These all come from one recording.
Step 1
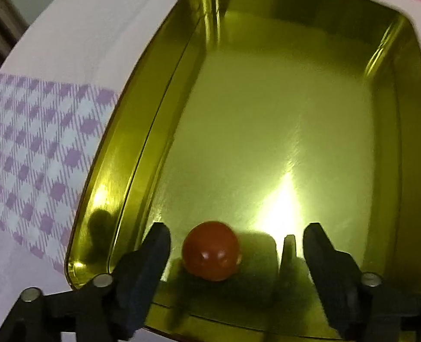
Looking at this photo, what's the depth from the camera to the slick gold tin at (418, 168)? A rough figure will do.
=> 128 millimeters
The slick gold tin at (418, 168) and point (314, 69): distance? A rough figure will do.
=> 106 millimeters
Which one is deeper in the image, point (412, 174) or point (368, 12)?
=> Point (368, 12)
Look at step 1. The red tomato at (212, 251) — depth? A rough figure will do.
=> 125 millimeters
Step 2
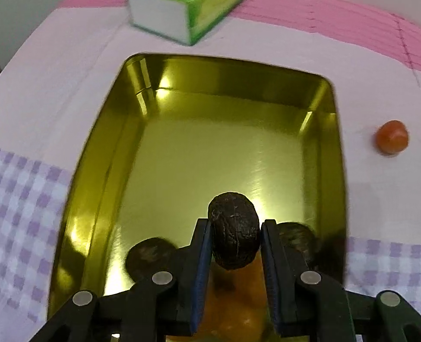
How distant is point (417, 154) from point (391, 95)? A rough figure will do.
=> 79 millimeters
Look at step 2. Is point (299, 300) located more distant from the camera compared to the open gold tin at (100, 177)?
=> No
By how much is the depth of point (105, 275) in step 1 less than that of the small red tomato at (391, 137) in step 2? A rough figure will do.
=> 117 millimeters
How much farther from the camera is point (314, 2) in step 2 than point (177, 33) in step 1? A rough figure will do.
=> 157 millimeters
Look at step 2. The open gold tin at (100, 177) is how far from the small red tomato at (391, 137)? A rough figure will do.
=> 252 millimeters
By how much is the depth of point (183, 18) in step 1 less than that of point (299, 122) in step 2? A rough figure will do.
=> 65 millimeters
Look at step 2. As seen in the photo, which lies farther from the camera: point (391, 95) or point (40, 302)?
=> Point (391, 95)
